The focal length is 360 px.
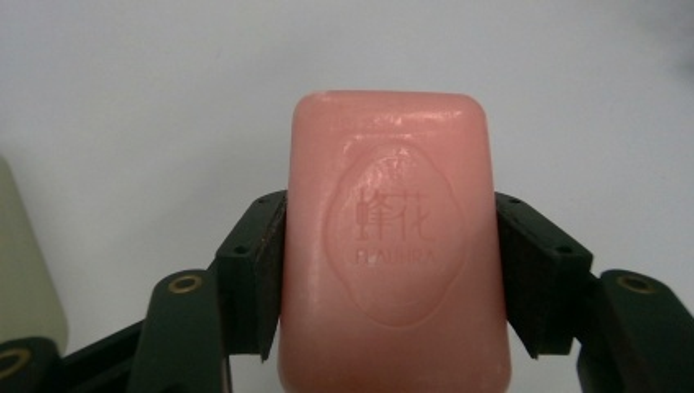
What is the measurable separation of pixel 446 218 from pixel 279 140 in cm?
12.3

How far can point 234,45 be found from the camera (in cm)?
20.5

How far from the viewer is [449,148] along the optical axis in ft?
0.276

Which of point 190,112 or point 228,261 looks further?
point 190,112

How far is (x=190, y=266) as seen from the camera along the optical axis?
158 mm

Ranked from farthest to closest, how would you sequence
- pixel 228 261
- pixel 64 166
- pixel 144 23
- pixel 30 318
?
pixel 144 23, pixel 64 166, pixel 30 318, pixel 228 261

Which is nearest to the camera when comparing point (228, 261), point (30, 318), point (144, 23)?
point (228, 261)

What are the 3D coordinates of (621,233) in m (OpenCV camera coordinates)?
(0.136, 0.018, 0.175)

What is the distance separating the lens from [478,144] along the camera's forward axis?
0.282 ft

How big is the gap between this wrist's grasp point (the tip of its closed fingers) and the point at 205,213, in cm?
9.4

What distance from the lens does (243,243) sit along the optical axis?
0.072 meters

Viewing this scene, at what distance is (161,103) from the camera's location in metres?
0.188

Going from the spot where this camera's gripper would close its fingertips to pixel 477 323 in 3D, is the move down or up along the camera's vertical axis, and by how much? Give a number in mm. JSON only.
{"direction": "down", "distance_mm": 20}

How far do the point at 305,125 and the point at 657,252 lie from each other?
0.188 metres

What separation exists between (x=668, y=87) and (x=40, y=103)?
13.89 inches

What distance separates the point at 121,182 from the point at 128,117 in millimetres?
37

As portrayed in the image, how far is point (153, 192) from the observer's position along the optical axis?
6.69 inches

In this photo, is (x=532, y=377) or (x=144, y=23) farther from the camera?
(x=144, y=23)

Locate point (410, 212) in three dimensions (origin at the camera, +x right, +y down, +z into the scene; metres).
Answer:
(0.014, 0.003, 0.080)

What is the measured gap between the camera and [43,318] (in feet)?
0.476

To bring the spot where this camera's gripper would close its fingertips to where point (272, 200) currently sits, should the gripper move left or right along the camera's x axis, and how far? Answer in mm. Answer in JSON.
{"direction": "left", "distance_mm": 29}

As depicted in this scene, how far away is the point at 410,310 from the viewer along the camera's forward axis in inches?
2.99

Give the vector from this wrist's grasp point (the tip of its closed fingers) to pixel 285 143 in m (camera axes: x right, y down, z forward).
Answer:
(-0.041, -0.035, 0.070)

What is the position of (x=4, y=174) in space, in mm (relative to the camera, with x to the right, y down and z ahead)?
(-163, -11, 167)

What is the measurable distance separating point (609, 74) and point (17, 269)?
1.056 ft

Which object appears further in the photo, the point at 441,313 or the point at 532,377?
the point at 532,377

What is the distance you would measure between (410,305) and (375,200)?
0.078ft
